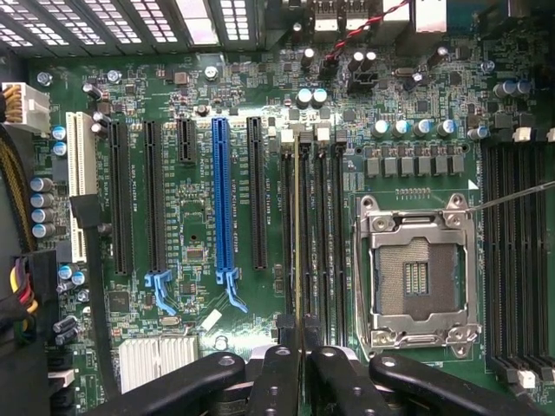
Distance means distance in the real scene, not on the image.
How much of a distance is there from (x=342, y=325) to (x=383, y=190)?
0.087m

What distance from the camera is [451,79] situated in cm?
21.1

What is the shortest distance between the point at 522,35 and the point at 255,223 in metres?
0.205

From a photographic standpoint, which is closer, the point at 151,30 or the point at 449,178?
the point at 151,30

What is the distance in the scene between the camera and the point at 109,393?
0.205 meters

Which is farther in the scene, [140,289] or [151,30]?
[140,289]

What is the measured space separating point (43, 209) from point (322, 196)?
6.58 inches

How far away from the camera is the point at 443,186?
21.1cm

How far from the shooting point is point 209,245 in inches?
8.24

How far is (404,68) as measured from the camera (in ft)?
0.682

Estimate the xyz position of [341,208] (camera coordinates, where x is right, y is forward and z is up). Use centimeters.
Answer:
(3.9, 20.8, 0.2)

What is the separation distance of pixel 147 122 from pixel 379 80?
0.466 ft

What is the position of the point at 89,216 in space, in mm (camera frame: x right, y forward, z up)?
(-104, 189, -2)

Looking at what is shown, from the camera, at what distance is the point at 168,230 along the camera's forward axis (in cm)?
20.9

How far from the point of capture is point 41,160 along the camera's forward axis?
206 mm

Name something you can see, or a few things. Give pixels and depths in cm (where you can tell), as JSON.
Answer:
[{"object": "motherboard", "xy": [191, 217], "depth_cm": 20.9}, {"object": "empty processor socket", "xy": [416, 278], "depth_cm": 21.0}, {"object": "ram", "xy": [297, 235]}]

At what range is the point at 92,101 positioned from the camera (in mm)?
207
